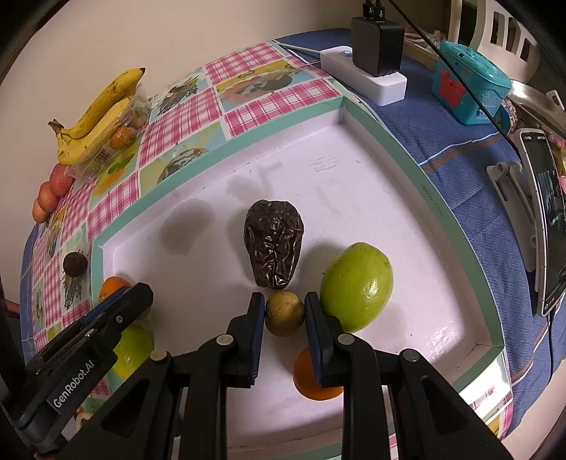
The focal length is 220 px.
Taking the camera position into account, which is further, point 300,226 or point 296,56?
point 296,56

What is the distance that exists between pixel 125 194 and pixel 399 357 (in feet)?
0.950

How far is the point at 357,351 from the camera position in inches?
2.69

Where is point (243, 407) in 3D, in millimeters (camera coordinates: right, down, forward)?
(-27, 114, 118)

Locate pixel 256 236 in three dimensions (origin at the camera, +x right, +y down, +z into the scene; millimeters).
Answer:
(-14, -4, 123)

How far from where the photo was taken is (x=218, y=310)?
0.143 meters

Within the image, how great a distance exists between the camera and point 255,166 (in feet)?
0.573

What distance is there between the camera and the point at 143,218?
17.7 cm

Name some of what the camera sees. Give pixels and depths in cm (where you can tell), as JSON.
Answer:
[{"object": "orange", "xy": [311, 384]}, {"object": "wrinkled dark fruit", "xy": [273, 253], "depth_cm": 12.3}, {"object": "similar brownish round fruit", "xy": [284, 313], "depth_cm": 11.1}, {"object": "teal box", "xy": [473, 86]}, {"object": "green fruit", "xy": [357, 286], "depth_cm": 9.8}, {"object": "stand", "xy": [517, 215]}]

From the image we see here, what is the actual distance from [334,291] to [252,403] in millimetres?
98

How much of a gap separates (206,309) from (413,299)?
0.142 metres

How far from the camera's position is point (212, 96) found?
23.5 cm

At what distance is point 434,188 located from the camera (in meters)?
0.109

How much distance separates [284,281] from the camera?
125 millimetres

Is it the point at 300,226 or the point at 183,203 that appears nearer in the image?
the point at 300,226

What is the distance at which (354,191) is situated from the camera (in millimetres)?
149

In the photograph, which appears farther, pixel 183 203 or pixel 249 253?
pixel 183 203

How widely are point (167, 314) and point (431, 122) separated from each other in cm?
30.3
